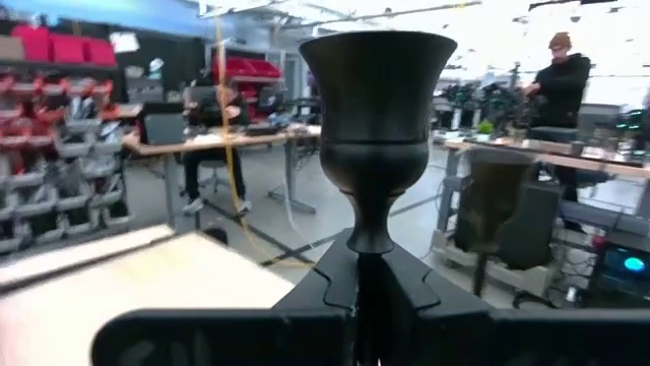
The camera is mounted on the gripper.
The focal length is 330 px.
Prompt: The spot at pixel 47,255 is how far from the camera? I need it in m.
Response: Estimated at 0.606 m.

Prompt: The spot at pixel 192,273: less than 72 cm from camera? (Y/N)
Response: Y

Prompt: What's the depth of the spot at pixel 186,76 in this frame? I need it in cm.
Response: Roughly 459.0 cm.

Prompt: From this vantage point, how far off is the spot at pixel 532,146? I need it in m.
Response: It's roughly 2.203 m from the lens.

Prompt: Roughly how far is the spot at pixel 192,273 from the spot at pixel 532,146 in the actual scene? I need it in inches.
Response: Best guess: 96.1 in.

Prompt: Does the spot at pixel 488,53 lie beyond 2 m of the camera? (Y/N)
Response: Y

